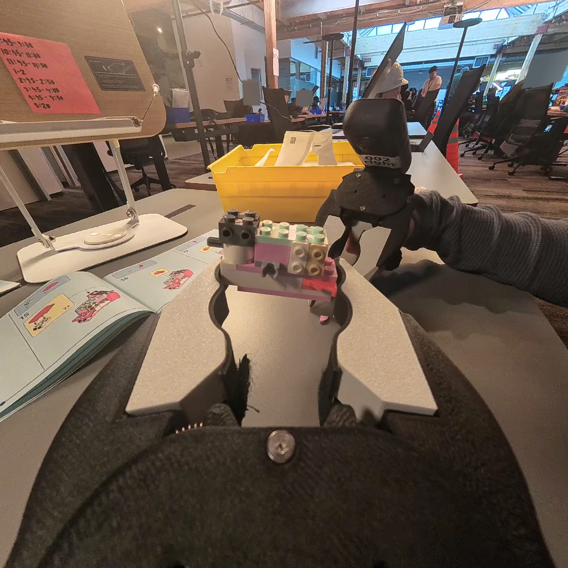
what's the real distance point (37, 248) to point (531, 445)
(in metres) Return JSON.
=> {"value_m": 0.617}
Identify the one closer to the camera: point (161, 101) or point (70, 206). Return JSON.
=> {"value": "point (161, 101)"}
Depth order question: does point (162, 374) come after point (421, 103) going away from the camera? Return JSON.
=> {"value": false}
